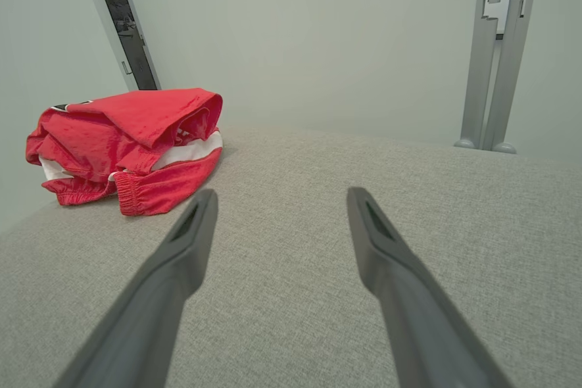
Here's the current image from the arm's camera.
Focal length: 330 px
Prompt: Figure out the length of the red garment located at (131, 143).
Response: 26.4 cm.

